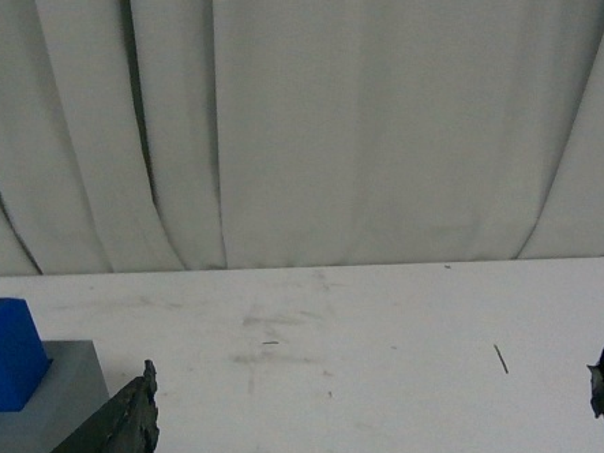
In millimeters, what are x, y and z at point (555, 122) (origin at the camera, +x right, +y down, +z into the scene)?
(244, -100, 521)

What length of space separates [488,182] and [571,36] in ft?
0.489

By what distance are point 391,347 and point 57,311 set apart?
33.9 centimetres

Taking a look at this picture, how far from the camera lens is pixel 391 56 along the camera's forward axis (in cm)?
48.3

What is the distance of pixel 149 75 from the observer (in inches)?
19.01

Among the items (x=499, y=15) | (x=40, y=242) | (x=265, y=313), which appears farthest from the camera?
(x=40, y=242)

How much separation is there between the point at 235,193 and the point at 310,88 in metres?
0.130

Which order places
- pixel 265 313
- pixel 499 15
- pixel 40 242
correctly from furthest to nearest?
pixel 40 242, pixel 265 313, pixel 499 15

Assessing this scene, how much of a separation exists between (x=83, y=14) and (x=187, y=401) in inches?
12.90

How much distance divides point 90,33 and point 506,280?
46.9 centimetres

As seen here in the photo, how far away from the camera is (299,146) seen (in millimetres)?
525

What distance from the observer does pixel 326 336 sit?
0.508 meters

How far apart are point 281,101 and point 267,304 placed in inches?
7.91

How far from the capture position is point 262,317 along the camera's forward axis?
53.7 cm

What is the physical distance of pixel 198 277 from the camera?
60.2 centimetres

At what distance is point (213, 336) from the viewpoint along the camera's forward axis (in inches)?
20.22

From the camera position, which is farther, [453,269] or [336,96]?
[453,269]

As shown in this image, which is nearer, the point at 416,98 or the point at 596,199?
the point at 416,98

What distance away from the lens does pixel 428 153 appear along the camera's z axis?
0.531 meters

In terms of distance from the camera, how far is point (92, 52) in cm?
46.7

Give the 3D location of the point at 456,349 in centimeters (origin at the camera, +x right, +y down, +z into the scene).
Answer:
(14.0, 11.2, 48.5)

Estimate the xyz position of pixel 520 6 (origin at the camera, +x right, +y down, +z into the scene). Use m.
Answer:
(0.184, -0.185, 0.463)
